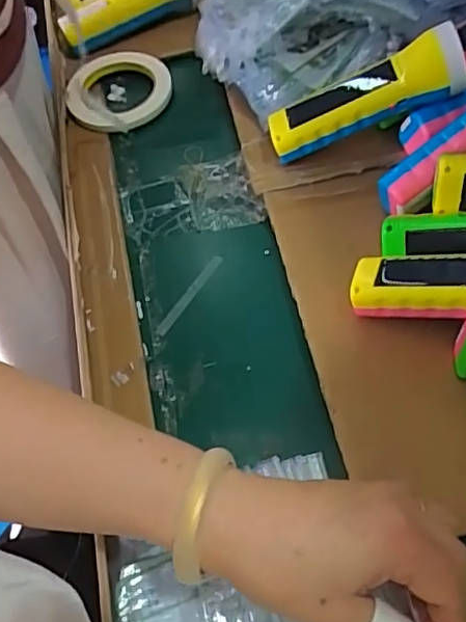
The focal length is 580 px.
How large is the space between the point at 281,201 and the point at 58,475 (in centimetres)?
31.7

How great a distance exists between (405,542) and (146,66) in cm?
55.6

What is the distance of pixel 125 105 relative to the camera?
650mm

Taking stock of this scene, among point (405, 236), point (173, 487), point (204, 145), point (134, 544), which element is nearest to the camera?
point (173, 487)

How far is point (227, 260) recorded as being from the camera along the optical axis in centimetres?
50.5

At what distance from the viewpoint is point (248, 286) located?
1.599 feet

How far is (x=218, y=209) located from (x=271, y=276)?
94mm

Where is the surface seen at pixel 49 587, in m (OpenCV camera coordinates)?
(-0.101, 0.152, 0.309)

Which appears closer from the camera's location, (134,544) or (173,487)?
(173,487)

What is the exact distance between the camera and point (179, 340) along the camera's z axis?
0.472 m

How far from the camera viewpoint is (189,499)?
0.266m

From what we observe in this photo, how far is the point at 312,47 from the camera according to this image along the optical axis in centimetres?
56.1

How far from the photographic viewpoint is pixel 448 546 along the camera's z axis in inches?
9.72

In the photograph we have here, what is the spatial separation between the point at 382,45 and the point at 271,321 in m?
0.278

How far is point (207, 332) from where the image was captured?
47.1 cm

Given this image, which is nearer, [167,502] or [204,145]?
[167,502]

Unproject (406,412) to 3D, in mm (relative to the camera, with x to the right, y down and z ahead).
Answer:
(115, 68, 377)

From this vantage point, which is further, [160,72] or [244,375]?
[160,72]

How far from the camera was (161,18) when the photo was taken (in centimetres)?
66.2

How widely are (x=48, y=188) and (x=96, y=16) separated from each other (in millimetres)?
276

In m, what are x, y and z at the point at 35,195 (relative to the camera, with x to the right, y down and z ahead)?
(-0.162, -0.093, 0.498)

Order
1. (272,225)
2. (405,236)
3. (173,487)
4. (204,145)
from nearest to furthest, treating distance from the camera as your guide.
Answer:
1. (173,487)
2. (405,236)
3. (272,225)
4. (204,145)

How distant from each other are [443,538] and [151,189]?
42.3 centimetres
